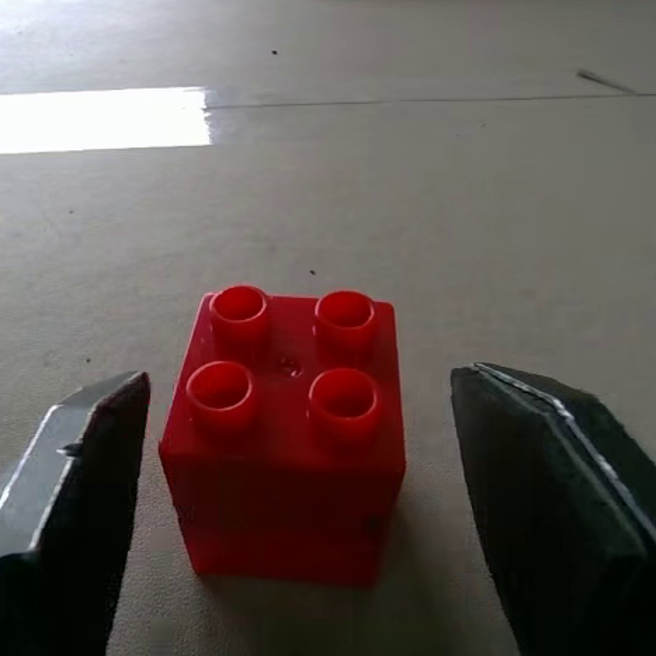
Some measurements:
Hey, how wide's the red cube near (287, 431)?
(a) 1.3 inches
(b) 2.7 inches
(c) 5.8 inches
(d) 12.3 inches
a
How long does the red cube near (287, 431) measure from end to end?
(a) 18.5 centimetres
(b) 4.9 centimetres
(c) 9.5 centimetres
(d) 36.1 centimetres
b
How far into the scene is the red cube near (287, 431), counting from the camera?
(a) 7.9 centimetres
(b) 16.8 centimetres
a
